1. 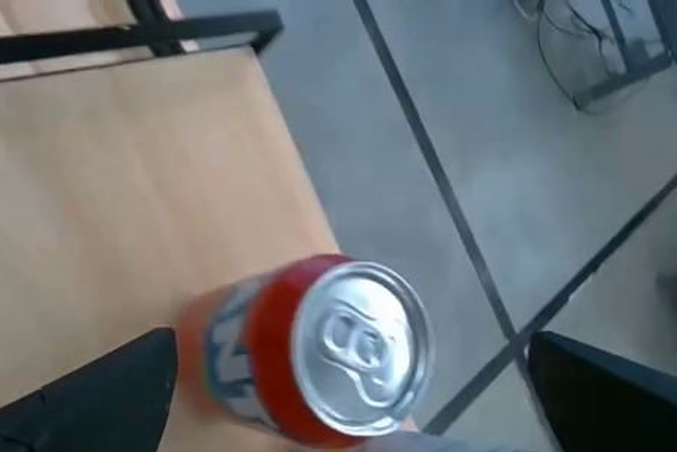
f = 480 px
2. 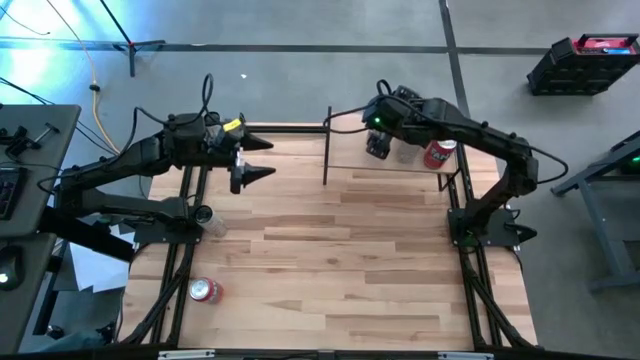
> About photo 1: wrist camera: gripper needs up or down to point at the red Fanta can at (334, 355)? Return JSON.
{"value": "down"}
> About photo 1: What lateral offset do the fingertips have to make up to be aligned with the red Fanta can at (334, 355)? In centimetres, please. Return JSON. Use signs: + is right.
{"right_cm": -0.7}
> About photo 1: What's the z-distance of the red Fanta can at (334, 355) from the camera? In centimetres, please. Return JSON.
{"value_cm": 14.2}
